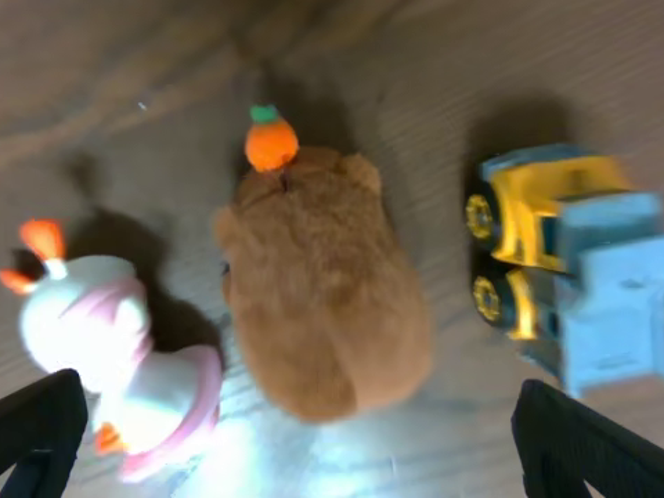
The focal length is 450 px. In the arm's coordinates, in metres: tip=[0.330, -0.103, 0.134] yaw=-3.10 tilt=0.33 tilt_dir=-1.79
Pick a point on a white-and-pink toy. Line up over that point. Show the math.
White-and-pink toy: pixel (114, 352)
Going straight down, the gripper lands at: (280, 322)
Error right in the image ~ -0.070 m
Error up in the image ~ -0.021 m
Image right, in the arm's axes = (cos(yaw), sin(yaw)) = (cos(-3.10), sin(-3.10)) = (-0.999, -0.042)
Image up, in the arm's axes = (-sin(yaw), cos(yaw)) = (0.042, -0.999)
Move = error right * image right + error up * image up = -0.070 * (-0.999, -0.042) + (-0.021) * (0.042, -0.999) = (0.069, 0.024) m
Target = tip + move = (0.330, -0.103) + (0.069, 0.024) = (0.399, -0.079) m
Length of the move = sqrt(0.069**2 + 0.024**2) = 0.073 m
Lined up already (within 0.02 m)? 0.073 >= 0.02, so no
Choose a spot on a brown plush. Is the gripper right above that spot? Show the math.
Brown plush: pixel (325, 299)
Going straight down, the gripper lands at: (280, 322)
Error right in the image ~ 0.016 m
Error up in the image ~ 0.009 m
Image right, in the arm's axes = (cos(yaw), sin(yaw)) = (cos(-3.10), sin(-3.10)) = (-0.999, -0.042)
Image up, in the arm's axes = (-sin(yaw), cos(yaw)) = (0.042, -0.999)
Move = error right * image right + error up * image up = 0.016 * (-0.999, -0.042) + 0.009 * (0.042, -0.999) = (-0.016, -0.010) m
Target = tip + move = (0.330, -0.103) + (-0.016, -0.010) = (0.314, -0.113) m
Length of the move = sqrt((-0.016)**2 + (-0.010)**2) = 0.019 m
Lined up (within 0.02 m)? 0.019 < 0.02, so yes
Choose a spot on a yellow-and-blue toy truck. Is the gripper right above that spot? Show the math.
Yellow-and-blue toy truck: pixel (577, 277)
Going straight down, the gripper lands at: (280, 322)
Error right in the image ~ 0.115 m
Error up in the image ~ 0.014 m
Image right, in the arm's axes = (cos(yaw), sin(yaw)) = (cos(-3.10), sin(-3.10)) = (-0.999, -0.042)
Image up, in the arm's axes = (-sin(yaw), cos(yaw)) = (0.042, -0.999)
Move = error right * image right + error up * image up = 0.115 * (-0.999, -0.042) + 0.014 * (0.042, -0.999) = (-0.114, -0.019) m
Target = tip + move = (0.330, -0.103) + (-0.114, -0.019) = (0.216, -0.122) m
Length of the move = sqrt((-0.114)**2 + (-0.019)**2) = 0.116 m
Lined up (within 0.02 m)? 0.116 >= 0.02, so no
